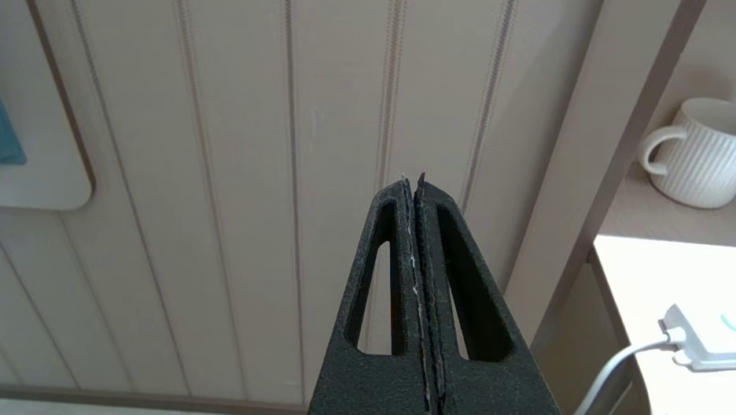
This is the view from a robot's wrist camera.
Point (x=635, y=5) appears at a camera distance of 41.4 centimeters.
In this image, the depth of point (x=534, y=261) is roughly 62.0 centimeters.
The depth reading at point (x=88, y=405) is 96.2 centimeters.
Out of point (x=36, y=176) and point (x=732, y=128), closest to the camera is point (x=732, y=128).
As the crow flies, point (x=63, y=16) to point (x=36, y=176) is 22.4 centimeters.
